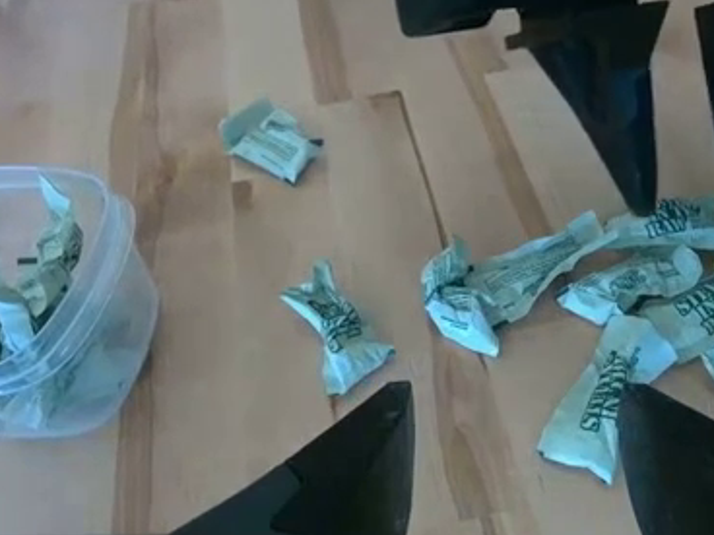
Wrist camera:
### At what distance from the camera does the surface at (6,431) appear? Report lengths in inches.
Roughly 9.1 in from the viewpoint.

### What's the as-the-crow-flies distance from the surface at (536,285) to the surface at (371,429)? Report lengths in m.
Just about 0.161 m.

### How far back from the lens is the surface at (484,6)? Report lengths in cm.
The depth is 16.9 cm.

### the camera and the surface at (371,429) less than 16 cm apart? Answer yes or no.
Yes

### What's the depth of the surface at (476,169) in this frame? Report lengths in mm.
I'd say 284 mm.

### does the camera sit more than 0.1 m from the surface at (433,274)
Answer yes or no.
Yes

